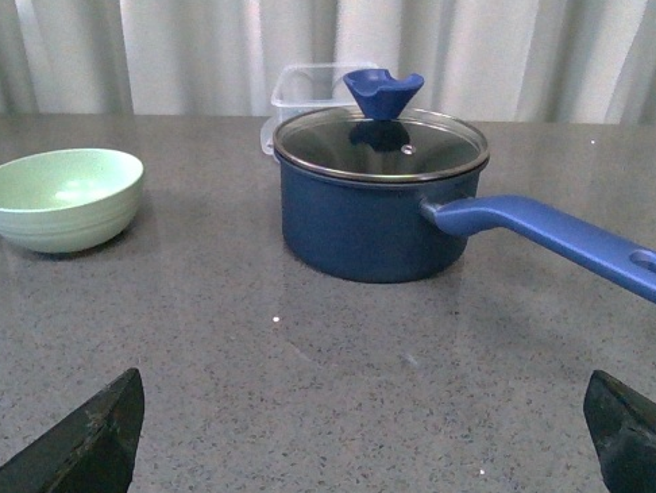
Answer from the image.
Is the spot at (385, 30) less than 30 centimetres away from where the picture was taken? no
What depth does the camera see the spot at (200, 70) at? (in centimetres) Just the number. 80.6
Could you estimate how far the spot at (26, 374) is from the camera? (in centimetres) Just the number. 32.1
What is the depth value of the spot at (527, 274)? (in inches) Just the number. 17.0
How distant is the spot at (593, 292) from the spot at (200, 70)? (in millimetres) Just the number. 631
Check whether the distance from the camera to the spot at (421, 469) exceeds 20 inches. no
